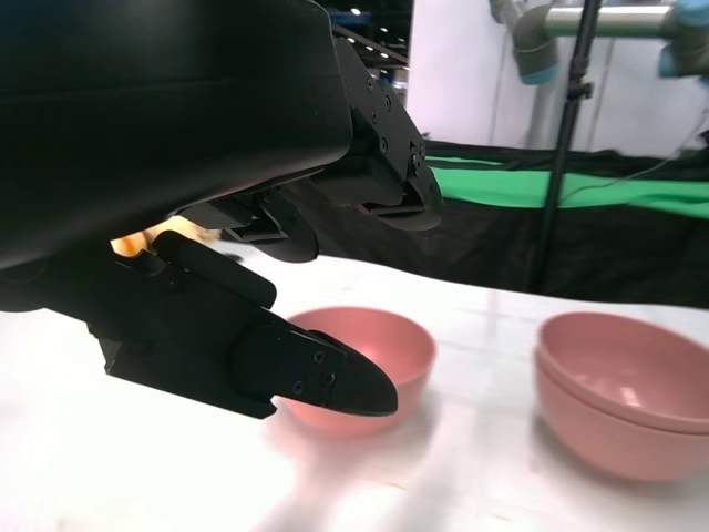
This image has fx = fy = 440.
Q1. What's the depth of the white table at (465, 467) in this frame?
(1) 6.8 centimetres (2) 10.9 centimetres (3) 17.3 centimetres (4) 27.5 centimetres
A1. 4

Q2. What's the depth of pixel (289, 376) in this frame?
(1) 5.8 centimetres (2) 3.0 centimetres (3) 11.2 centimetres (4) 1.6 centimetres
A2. 3

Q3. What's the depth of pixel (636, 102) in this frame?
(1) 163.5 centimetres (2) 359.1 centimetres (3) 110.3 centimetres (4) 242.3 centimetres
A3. 1

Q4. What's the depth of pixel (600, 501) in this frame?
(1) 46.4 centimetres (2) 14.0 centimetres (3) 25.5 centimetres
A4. 3

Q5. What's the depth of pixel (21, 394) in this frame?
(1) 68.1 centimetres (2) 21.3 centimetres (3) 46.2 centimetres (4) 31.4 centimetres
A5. 4

